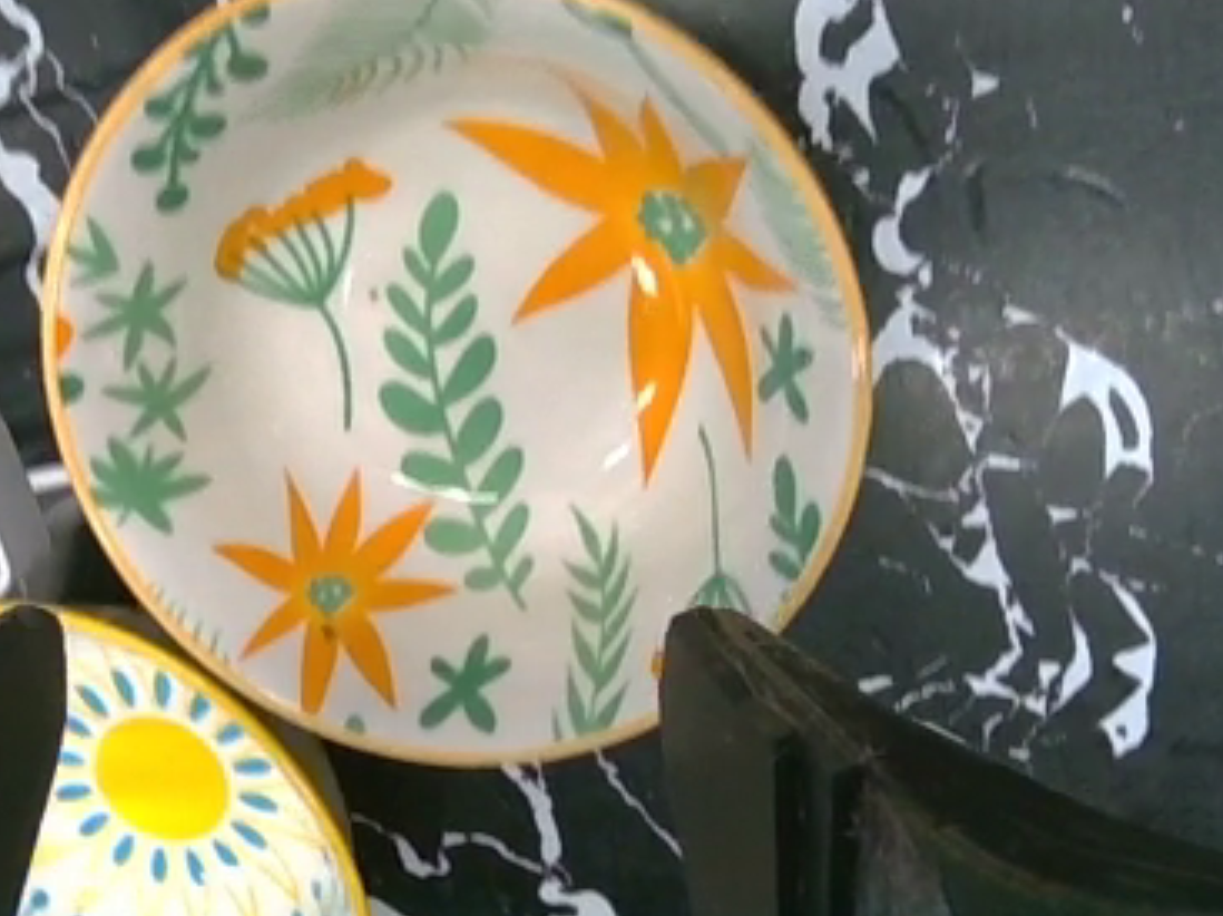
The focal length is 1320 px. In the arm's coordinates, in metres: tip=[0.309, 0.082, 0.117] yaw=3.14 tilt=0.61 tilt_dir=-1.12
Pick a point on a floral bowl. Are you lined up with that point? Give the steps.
Floral bowl: pixel (456, 329)
Going straight down, the gripper lands at: (528, 411)
Error right in the image ≈ -0.013 m
Error up in the image ≈ 0.014 m
Image right, in the arm's axes = (cos(yaw), sin(yaw)) = (cos(3.14), sin(3.14)) = (-1.000, 0.002)
Image up, in the arm's axes = (-sin(yaw), cos(yaw)) = (-0.002, -1.000)
Move = error right · image right + error up · image up = -0.013 · (-1.000, 0.002) + 0.014 · (-0.002, -1.000) = (0.013, -0.014) m
Target = tip + move = (0.309, 0.082) + (0.013, -0.014) = (0.322, 0.068) m
Distance to move = √(0.013² + (-0.014)²) = 0.019 m
Lined up (within 0.02 m)? 0.019 < 0.02, so yes
